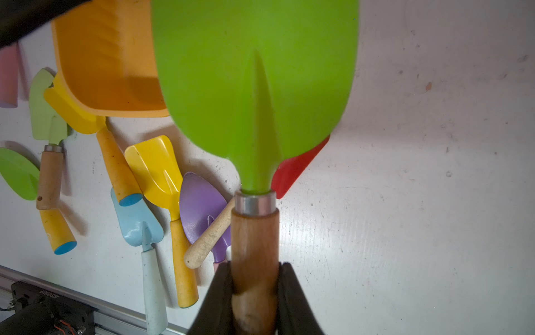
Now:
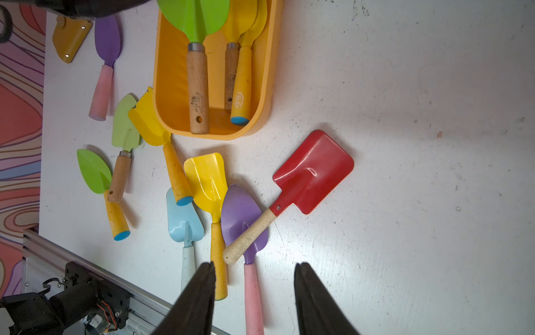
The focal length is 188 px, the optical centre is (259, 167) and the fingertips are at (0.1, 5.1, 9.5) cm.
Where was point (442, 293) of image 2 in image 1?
[430, 268]
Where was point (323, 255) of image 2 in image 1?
[301, 242]
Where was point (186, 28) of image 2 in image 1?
out of view
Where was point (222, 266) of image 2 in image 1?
[187, 269]
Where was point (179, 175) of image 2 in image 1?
[120, 168]
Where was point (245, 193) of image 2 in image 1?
[204, 181]
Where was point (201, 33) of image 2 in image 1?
out of view
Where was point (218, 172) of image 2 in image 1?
[169, 159]
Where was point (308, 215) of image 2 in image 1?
[281, 199]
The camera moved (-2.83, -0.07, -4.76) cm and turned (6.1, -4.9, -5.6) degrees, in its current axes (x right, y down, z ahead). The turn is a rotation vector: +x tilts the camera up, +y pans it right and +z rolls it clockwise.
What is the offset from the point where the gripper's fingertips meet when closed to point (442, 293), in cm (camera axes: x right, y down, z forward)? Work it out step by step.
Same point in image 1: (430, 268)
Lens distortion: small
Without the rotation = (430, 268) rotated by (-6.1, 4.9, 5.6) degrees = (463, 327)
Shift in y = 327 - 293 = 34 px
Pixels from centre = 327 - 167 = 160 px
Depth = (focal length × move down - pixels from centre × move ahead) / shift = (188 × (-0.07) - 160 × (-4.76)) / 34 = (-13.16 - (-761.6)) / 34 = 748.44 / 34 = 22.0 cm
Right of the camera ≈ 21.6 cm
Down from the camera ≈ 13.8 cm
From the fingertips = (right, down, depth) - fingertips = (21.6, 13.8, 22.0) - (0.1, 5.1, 9.5) = (21.5, 8.7, 12.5) cm
Between the fingers? no
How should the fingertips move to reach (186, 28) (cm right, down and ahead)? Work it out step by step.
Same point in image 1: out of view, so can't triangulate
Estimated depth ≈ 19.1 cm
Right of the camera ≈ -7.3 cm
Down from the camera ≈ -13.1 cm
From the fingertips = (right, down, depth) - fingertips = (-7.3, -13.1, 19.1) - (0.1, 5.1, 9.5) = (-7.4, -18.2, 9.6) cm
Between the fingers? no
